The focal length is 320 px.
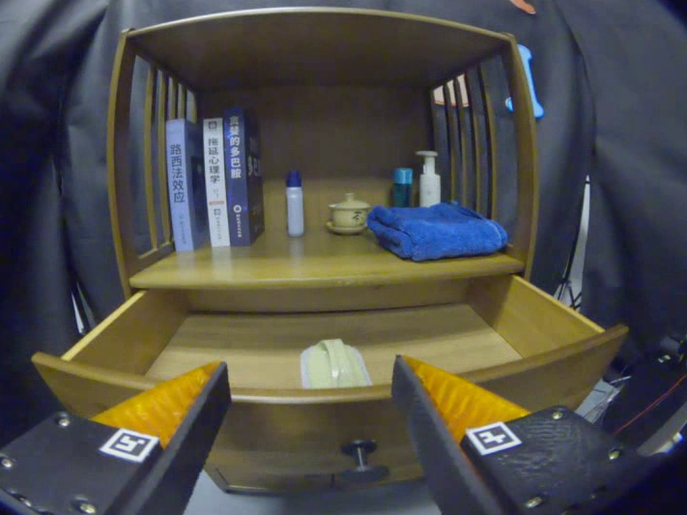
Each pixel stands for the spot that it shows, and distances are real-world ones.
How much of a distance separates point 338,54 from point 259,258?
39.6cm

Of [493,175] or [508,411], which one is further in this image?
[493,175]

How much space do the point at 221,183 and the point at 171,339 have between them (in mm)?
296

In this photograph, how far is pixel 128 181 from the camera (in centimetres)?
31.4

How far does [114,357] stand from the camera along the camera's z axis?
0.254 metres

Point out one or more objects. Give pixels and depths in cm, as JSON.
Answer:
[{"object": "lidded cup", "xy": [349, 213], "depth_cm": 58.6}, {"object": "drawer", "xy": [353, 431], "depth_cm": 17.9}, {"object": "small bottle", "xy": [295, 203], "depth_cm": 57.2}, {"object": "countertop", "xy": [266, 269], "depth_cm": 39.5}, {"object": "blue towel", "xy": [437, 230], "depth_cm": 41.6}, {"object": "pump bottle", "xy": [428, 179], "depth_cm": 62.4}]

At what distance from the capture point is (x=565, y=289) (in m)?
1.053

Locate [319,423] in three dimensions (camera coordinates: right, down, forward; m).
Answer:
(-0.012, 0.120, 0.173)

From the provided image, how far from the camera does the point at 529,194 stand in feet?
1.229

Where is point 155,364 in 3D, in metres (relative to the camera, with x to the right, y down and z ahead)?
(-0.234, 0.161, 0.329)

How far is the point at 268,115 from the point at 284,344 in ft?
1.748

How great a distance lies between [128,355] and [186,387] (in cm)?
25.9

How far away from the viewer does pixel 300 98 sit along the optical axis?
0.608m

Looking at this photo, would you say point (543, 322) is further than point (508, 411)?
Yes

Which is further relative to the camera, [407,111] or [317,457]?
[407,111]

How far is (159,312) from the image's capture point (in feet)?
1.219

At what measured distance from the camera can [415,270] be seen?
39.0 centimetres

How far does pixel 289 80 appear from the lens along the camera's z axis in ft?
1.775
